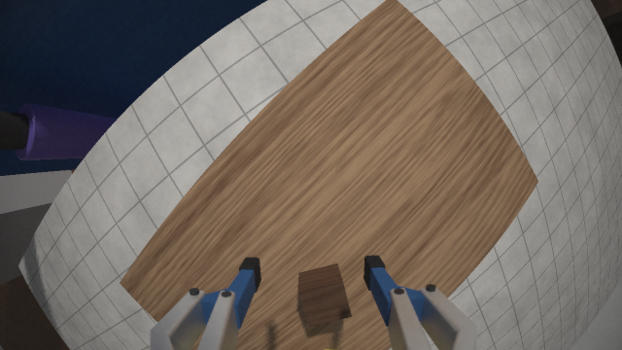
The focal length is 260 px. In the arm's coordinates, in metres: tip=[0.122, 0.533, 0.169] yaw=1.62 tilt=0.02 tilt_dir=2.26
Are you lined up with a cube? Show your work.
Cube: pixel (323, 295)
Where the gripper would land: (309, 223)
Error right in the picture ≈ 0.011 m
Error up in the picture ≈ -0.058 m
Picture right, in the arm's axes = (cos(yaw), sin(yaw)) = (cos(1.62), sin(1.62)) = (-0.049, 0.999)
Picture up, in the arm's axes = (-sin(yaw), cos(yaw)) = (-0.999, -0.049)
Move = error right · picture right + error up · picture up = 0.011 · (-0.049, 0.999) + (-0.058) · (-0.999, -0.049) = (0.057, 0.014) m
Goal = tip + move = (0.122, 0.533) + (0.057, 0.014) = (0.179, 0.547) m
Length of the move = √(0.057² + 0.014²) = 0.059 m
Lined up (within 0.02 m)? 0.059 ≥ 0.02, so no
